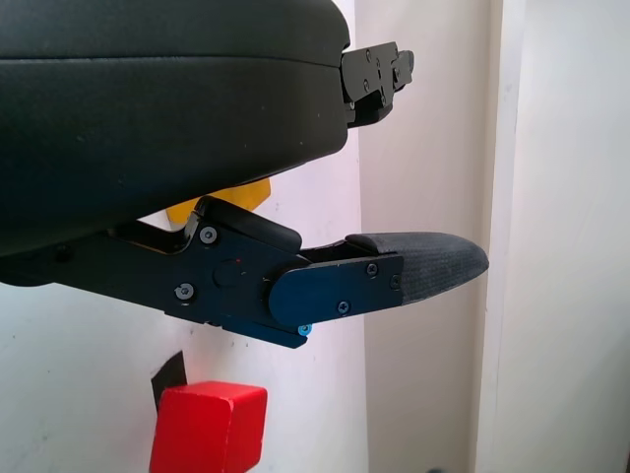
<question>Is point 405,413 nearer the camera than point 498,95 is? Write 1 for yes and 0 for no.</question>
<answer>0</answer>
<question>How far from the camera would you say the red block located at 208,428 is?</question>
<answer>18.0 cm</answer>
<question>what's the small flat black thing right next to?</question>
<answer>the red block</answer>
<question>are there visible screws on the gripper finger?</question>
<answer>yes</answer>
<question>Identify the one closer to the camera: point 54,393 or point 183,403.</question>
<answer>point 54,393</answer>
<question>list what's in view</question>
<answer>A black robot gripper, a red block, a partly hidden yellow object, a small black piece and a white surface.</answer>
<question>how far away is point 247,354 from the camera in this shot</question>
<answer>25.8 cm</answer>
